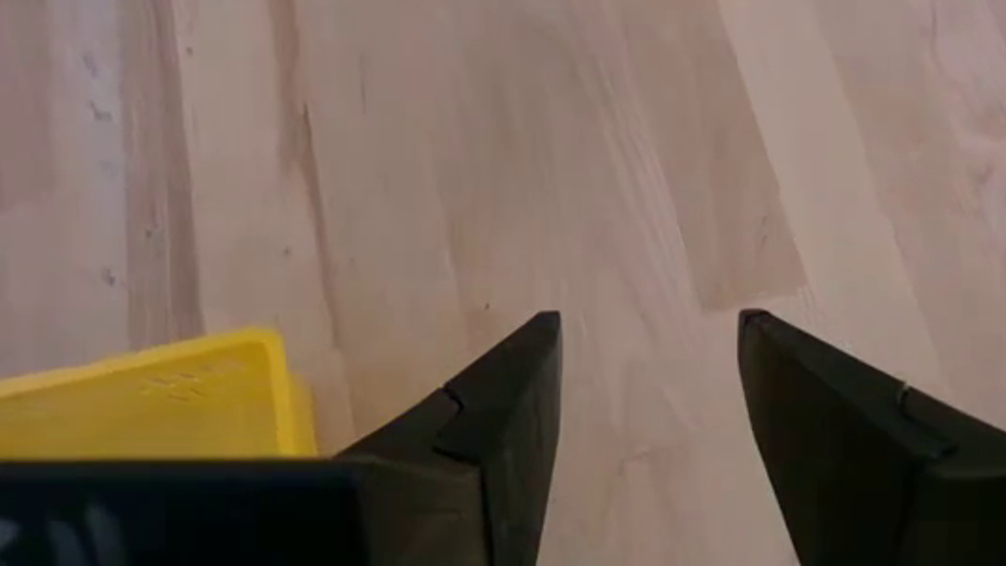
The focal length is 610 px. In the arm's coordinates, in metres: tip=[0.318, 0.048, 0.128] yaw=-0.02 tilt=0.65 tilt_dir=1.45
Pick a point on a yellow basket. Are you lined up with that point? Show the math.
Yellow basket: at (200, 397)
Going straight down, the gripper lands at: (591, 378)
Gap right in the image ~ -0.130 m
Gap up in the image ~ -0.010 m
Image right, in the arm's axes = (cos(yaw), sin(yaw)) = (cos(-0.02), sin(-0.02)) = (1.000, -0.020)
Image up, in the arm's axes = (-sin(yaw), cos(yaw)) = (0.020, 1.000)
Move = gap right * image right + gap up * image up = -0.130 * (1.000, -0.020) + (-0.010) * (0.020, 1.000) = (-0.130, -0.007) m
Target = tip + move = (0.318, 0.048) + (-0.130, -0.007) = (0.188, 0.041) m
Length of the move = sqrt((-0.130)**2 + (-0.007)**2) = 0.130 m
Lined up (within 0.02 m)? 0.130 >= 0.02, so no
